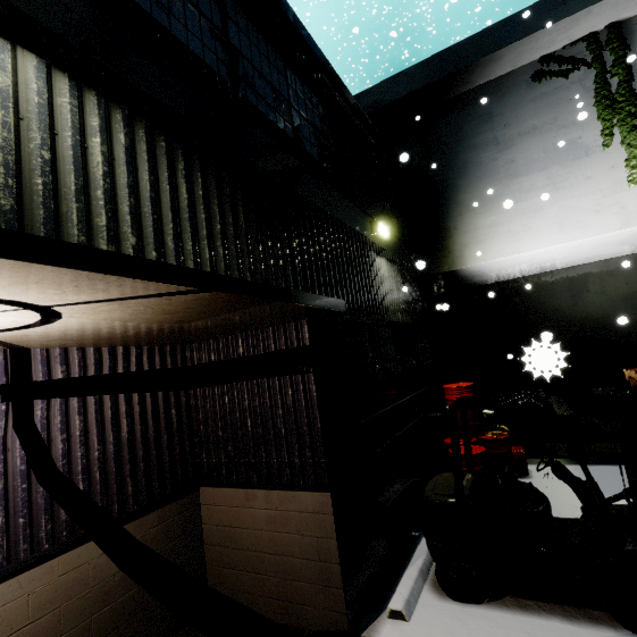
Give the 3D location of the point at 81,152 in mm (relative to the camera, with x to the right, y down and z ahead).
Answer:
(-1419, -992, 2217)

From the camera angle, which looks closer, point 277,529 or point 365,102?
point 277,529

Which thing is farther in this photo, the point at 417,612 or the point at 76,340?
the point at 417,612

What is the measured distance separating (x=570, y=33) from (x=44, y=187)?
12.0 metres

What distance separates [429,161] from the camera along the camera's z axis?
10751 millimetres

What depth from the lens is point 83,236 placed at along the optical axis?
2.13m

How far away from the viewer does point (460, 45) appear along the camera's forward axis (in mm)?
9504

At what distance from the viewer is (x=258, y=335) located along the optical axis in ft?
14.8

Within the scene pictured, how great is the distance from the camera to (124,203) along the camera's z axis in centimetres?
241

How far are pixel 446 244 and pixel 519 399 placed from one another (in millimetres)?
6843

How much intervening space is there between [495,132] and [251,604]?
1165 cm

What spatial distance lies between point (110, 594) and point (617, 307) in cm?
1448

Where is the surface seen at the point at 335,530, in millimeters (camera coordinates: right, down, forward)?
(188, 2278, 3873)

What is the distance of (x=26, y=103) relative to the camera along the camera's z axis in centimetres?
201

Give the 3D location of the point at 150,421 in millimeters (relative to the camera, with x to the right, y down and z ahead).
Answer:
(-2035, 1257, 4449)

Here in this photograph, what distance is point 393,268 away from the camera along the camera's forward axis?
25.2ft

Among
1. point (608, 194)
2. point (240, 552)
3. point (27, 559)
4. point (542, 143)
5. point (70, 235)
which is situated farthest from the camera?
point (542, 143)

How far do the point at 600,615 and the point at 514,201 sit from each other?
888 cm

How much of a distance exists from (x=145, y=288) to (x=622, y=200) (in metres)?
10.7

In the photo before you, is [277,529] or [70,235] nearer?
[70,235]

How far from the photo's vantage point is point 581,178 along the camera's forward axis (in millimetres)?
8874

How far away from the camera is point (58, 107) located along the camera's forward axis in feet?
7.06

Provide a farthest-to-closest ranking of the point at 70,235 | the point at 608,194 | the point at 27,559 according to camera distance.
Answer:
the point at 608,194
the point at 27,559
the point at 70,235
